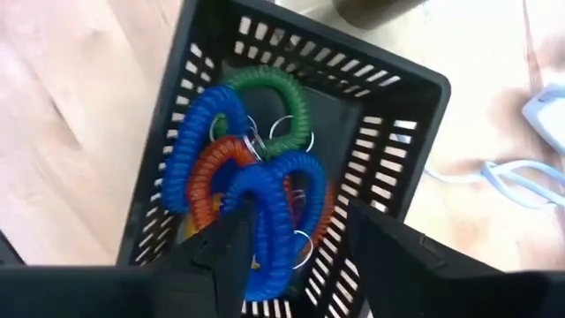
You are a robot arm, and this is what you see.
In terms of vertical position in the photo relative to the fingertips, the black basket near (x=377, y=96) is further up.
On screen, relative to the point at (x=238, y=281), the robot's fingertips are higher.
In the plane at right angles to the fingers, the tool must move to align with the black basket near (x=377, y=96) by 4.0 cm to the right and 3.4 cm up.
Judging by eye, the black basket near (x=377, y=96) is 15.0 cm from the camera.
